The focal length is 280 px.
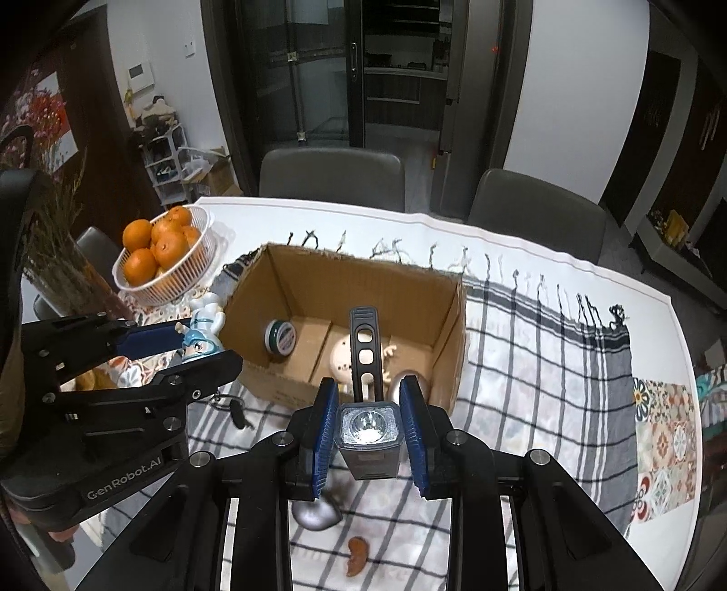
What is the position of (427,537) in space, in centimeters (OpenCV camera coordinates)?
(7.2, 26.8, 25.1)

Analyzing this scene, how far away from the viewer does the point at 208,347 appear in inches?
5.10

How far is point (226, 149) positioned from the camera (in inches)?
53.98

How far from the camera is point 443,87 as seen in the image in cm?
217.0

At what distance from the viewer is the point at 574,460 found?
283mm

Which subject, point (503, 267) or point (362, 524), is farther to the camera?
point (503, 267)

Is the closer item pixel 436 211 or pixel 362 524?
pixel 362 524

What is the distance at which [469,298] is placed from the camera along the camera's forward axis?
45.1cm

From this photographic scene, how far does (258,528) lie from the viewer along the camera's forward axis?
1.83 inches

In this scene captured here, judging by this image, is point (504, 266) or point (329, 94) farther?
point (329, 94)

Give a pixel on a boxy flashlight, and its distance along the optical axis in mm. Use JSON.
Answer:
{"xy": [369, 437], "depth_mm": 102}

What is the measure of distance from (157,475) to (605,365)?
23.16 inches

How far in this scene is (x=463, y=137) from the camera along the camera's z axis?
1247mm

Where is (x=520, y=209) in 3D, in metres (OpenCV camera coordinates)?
(0.349, -0.238, 0.542)

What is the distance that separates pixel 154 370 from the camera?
37.6 cm

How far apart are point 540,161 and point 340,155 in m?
1.061

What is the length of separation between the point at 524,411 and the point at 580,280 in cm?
35.3

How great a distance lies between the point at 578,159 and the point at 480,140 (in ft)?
1.798
